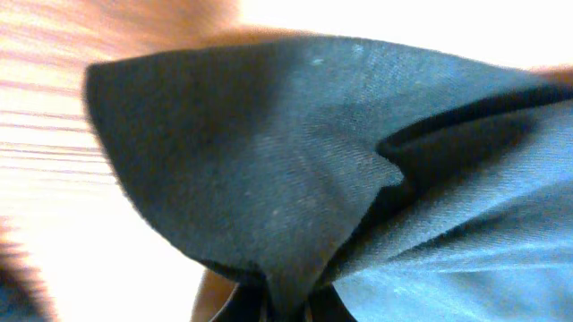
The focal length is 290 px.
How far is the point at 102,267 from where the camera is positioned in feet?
0.403

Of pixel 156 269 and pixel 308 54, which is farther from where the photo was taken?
pixel 156 269

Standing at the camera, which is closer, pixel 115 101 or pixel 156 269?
pixel 115 101

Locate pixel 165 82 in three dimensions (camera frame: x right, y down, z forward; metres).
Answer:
(-0.036, -0.023, 0.086)

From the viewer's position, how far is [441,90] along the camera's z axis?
3.94 inches

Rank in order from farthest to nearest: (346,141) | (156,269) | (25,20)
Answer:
(156,269), (346,141), (25,20)

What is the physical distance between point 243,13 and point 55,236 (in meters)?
0.108

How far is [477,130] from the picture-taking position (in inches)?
4.32

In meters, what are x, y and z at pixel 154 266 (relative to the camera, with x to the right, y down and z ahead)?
(-0.059, 0.046, 0.128)

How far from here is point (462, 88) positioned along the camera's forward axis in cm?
10.2

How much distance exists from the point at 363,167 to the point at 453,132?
3.7cm

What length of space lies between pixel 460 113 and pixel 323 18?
63mm

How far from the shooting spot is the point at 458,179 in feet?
0.375

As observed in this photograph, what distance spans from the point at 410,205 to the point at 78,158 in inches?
4.80

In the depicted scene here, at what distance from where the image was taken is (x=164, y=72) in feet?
0.277

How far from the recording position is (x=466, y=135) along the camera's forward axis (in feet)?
0.362

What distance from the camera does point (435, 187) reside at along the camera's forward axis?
4.58 inches

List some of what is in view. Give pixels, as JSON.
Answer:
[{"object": "black fabric", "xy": [268, 161]}]
